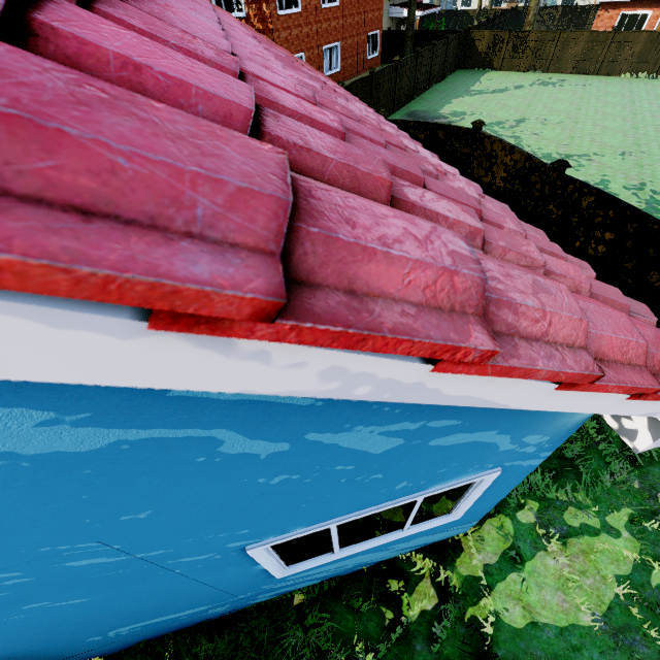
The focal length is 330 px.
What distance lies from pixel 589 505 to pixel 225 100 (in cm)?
666

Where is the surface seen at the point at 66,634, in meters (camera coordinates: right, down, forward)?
(-2.19, 2.54, 2.75)

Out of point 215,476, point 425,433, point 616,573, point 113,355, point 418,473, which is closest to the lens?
point 113,355

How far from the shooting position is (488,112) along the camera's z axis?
61.1 feet

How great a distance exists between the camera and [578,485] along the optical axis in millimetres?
4922

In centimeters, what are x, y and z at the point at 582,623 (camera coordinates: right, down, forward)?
(311, 362, 407)

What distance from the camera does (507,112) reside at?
18469 millimetres

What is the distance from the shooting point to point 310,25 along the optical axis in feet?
58.4

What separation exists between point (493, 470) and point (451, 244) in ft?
8.04

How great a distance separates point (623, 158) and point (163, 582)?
768 inches

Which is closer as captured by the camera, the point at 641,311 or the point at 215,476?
the point at 215,476

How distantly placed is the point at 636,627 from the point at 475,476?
3903mm

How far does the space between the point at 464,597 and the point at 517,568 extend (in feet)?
2.75

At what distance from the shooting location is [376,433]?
1.55m

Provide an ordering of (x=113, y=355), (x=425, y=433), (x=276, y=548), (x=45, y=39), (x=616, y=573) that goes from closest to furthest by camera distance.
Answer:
(x=113, y=355) → (x=45, y=39) → (x=425, y=433) → (x=276, y=548) → (x=616, y=573)

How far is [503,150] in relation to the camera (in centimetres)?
888

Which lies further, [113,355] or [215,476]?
[215,476]

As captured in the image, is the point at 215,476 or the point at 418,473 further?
the point at 418,473

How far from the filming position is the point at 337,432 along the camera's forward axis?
143 cm

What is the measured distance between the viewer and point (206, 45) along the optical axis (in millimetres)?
1241

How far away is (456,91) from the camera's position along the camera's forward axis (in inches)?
877

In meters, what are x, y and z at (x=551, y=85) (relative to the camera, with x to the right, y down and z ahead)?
(14.97, -16.57, 22.33)

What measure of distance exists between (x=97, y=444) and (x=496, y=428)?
195 centimetres
